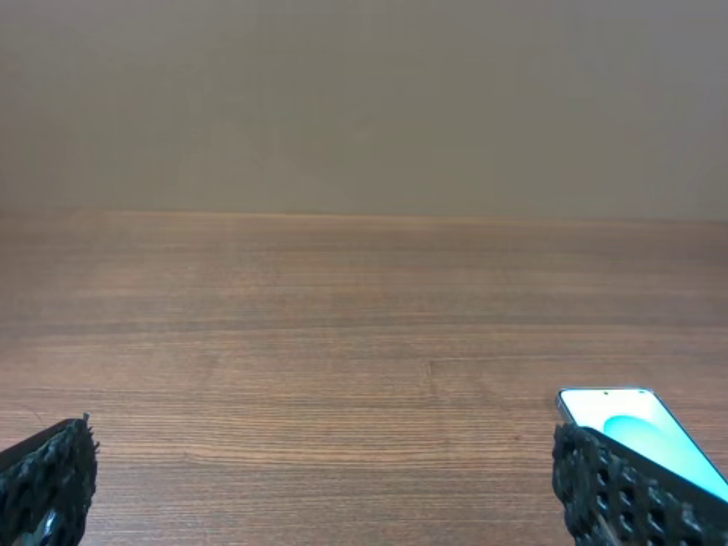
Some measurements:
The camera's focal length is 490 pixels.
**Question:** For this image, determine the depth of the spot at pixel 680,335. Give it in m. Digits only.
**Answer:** 0.438

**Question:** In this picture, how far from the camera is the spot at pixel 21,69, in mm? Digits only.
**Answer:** 526

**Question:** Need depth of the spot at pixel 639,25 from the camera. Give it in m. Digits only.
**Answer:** 0.543

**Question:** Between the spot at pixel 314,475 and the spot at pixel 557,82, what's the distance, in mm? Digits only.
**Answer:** 502

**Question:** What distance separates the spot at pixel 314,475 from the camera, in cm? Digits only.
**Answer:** 29.1

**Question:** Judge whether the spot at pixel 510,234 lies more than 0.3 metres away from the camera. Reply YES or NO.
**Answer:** YES

